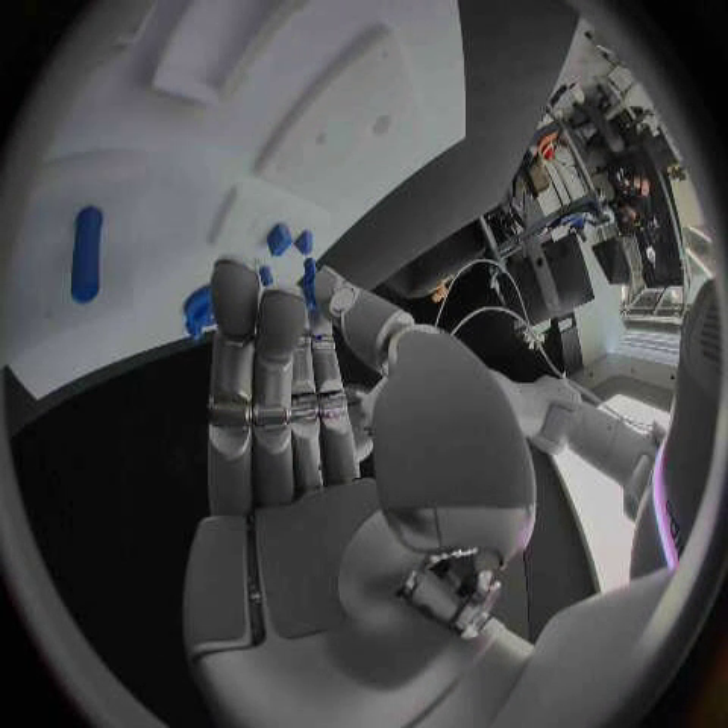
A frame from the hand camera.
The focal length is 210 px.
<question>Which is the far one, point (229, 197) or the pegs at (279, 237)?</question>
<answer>The pegs at (279, 237)</answer>
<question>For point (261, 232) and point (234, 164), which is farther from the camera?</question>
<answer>Point (261, 232)</answer>
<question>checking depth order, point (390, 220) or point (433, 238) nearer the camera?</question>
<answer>Point (390, 220)</answer>
